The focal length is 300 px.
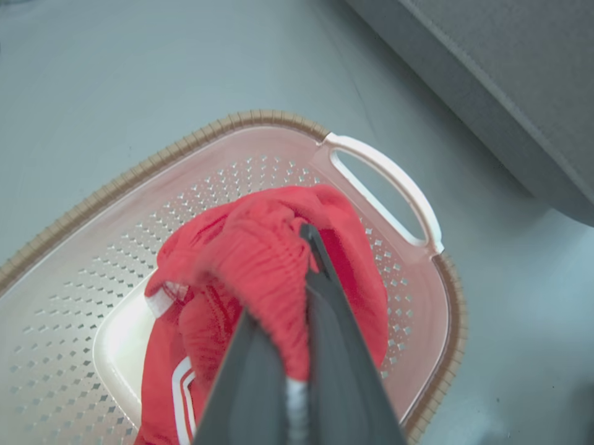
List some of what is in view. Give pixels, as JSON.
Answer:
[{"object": "basket", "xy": [94, 198]}]

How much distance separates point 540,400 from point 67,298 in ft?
1.641

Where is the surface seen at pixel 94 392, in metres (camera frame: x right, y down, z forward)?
(-0.178, 0.149, 0.267)

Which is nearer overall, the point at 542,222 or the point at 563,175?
the point at 563,175

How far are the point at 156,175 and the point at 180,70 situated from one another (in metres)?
0.248

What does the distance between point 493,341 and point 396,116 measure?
0.311 m

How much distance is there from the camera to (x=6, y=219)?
1.069 ft

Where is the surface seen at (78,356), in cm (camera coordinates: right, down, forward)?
(-18.9, 11.7, 26.3)

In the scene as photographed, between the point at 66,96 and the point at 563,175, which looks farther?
the point at 66,96

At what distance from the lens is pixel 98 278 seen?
247 millimetres

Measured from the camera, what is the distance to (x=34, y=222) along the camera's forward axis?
12.95 inches

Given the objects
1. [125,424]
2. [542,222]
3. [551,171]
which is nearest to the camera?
[125,424]

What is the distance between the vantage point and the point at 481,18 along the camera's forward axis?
0.255 metres

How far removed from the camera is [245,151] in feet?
0.800

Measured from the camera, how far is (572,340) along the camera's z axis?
0.363 metres

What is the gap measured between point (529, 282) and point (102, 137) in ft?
1.828

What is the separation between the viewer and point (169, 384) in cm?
26.7

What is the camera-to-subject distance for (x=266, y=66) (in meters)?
0.406
